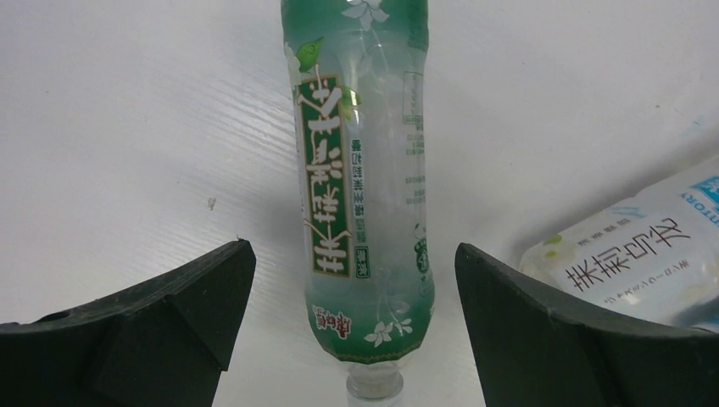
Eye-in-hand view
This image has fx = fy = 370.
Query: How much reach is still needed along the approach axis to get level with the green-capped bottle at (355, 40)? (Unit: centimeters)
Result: Still 5.9 cm.
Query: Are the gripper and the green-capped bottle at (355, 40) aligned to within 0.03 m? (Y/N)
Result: N.
